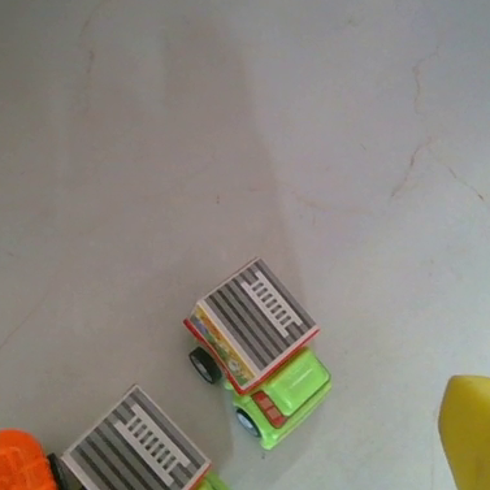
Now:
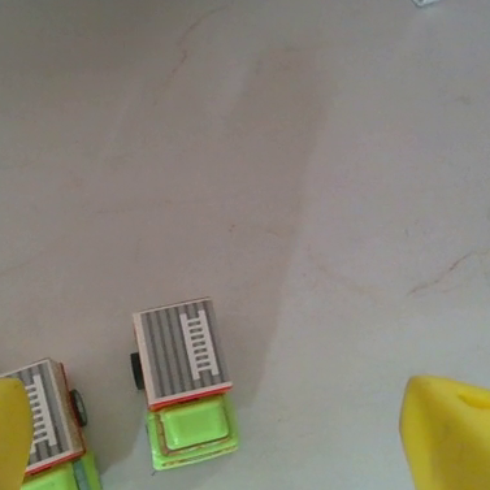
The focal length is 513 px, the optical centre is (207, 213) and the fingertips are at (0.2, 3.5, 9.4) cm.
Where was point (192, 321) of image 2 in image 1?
[255, 285]
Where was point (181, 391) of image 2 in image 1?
[279, 354]
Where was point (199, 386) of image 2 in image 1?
[292, 341]
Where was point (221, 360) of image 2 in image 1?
[298, 309]
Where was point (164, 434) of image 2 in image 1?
[275, 405]
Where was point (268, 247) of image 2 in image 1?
[258, 204]
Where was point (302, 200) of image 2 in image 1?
[266, 151]
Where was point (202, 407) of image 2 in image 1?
[297, 362]
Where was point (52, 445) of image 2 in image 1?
[187, 465]
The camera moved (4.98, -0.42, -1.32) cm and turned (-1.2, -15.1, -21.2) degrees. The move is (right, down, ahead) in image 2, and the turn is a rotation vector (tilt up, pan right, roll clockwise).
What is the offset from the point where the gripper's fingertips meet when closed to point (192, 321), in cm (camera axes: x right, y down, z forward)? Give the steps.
Same point in image 1: (255, 285)
Lens distortion: small
With the camera's turn undone = (255, 285) rotated by (1.2, 15.1, 21.2) degrees = (365, 317)
Parallax in x = 365 - 192 = 173 px
Pixels from centre = 365 - 207 = 158 px
Depth = (focal length · move right - pixels from centre · move ahead) / parallax = (513 · 4.98 - 158 · (-1.32)) / 173 = (2554.74 - (-208.56)) / 173 = 2763.3 / 173 = 16.0 cm
Right of the camera = (x - centre x) · depth / focal length = (192 - 207) · 16.0 / 513 = -0.5 cm
Down from the camera = (y - centre y) · depth / focal length = (321 - 213) · 16.0 / 513 = 3.4 cm
From the fingertips = (right, down, depth) - fingertips = (-0.5, 3.4, 16.0) - (0.2, 3.5, 9.4) = (-0.7, -0.1, 6.6) cm
Would the fingertips close on that exact spot? no
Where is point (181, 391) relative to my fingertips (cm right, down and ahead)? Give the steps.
Same point in image 1: (279, 354)
Lens distortion: small
With the camera's turn undone = (279, 354) rotated by (1.2, 15.1, 21.2) degrees = (362, 394)
Parallax in x = 362 - 181 = 181 px
Pixels from centre = 362 - 207 = 155 px
Depth = (focal length · move right - pixels from centre · move ahead) / parallax = (513 · 4.98 - 155 · (-1.32)) / 181 = (2554.74 - (-204.6)) / 181 = 2759.34 / 181 = 15.2 cm
Right of the camera = (x - centre x) · depth / focal length = (181 - 207) · 15.2 / 513 = -0.8 cm
Down from the camera = (y - centre y) · depth / focal length = (391 - 213) · 15.2 / 513 = 5.3 cm
From the fingertips = (right, down, depth) - fingertips = (-0.8, 5.3, 15.2) - (0.2, 3.5, 9.4) = (-1.0, 1.8, 5.8) cm
Would the fingertips close on that exact spot? no
